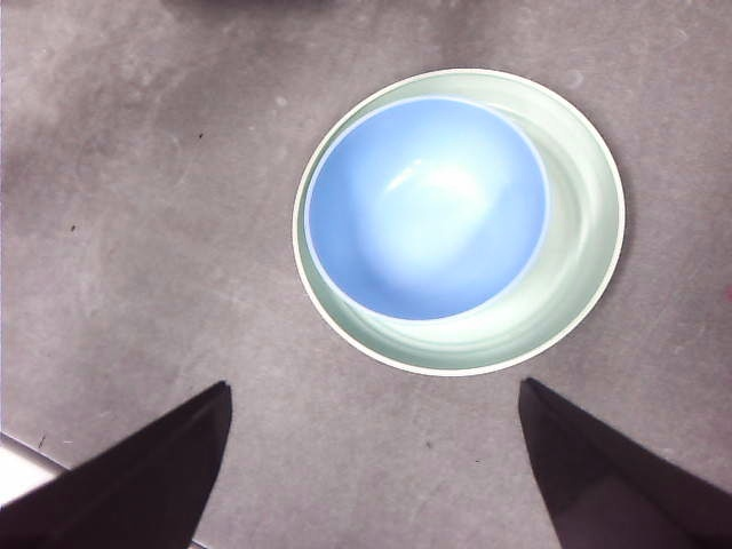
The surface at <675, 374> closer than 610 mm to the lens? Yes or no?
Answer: Yes
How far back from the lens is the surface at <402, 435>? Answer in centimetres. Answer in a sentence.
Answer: In camera coordinates, the surface at <402, 435> has a depth of 31.2 cm.
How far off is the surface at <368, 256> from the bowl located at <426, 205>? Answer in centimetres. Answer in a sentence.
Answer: Measured in 3D, the distance from the bowl located at <426, 205> to the surface at <368, 256> is 5.3 cm.
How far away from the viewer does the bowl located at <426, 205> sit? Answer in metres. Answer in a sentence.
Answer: The distance from the camera to the bowl located at <426, 205> is 0.350 m.
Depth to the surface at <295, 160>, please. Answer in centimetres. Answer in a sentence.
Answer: The surface at <295, 160> lies at roughly 38.2 cm from the camera.
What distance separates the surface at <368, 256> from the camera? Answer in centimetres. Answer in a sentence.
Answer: From the lens, the surface at <368, 256> is about 34.2 cm away.
